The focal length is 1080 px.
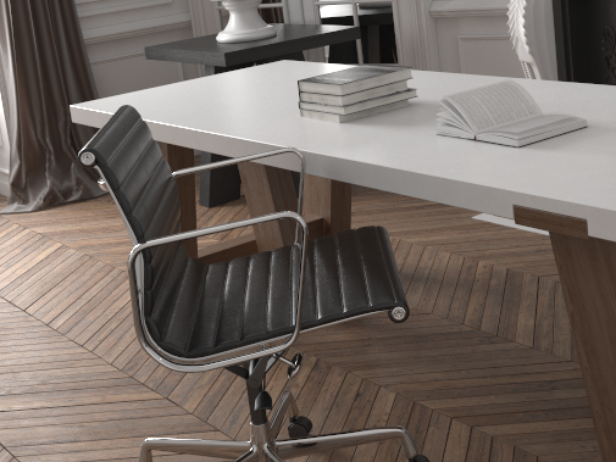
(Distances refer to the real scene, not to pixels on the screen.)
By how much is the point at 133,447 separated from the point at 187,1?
369 centimetres

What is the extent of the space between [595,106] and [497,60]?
2342mm

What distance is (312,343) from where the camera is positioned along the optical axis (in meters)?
3.39

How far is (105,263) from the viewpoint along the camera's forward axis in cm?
445

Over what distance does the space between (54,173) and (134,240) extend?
3629 mm

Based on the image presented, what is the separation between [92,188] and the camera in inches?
220

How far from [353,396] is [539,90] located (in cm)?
99

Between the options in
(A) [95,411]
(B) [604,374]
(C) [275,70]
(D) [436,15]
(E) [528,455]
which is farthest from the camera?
(D) [436,15]

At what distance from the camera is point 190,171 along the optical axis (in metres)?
2.55

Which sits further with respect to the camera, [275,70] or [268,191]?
[275,70]

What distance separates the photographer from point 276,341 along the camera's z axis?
6.99 ft

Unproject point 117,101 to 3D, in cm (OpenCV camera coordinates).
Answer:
(-64, -44, 365)

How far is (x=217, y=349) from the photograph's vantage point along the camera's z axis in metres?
2.11

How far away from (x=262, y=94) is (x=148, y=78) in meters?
2.70

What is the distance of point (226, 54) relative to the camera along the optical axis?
462cm

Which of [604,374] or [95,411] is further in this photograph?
[95,411]

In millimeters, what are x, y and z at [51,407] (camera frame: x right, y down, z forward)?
(-733, 502, 3191)

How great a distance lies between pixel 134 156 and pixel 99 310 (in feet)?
5.83

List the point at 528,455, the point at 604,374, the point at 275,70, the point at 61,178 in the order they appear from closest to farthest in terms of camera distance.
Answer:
the point at 604,374
the point at 528,455
the point at 275,70
the point at 61,178

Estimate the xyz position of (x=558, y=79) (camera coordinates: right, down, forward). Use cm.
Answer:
(101, -61, 429)

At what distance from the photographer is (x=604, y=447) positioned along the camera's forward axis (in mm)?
2141

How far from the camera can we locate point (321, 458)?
270cm

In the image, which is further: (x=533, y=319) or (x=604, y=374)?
(x=533, y=319)
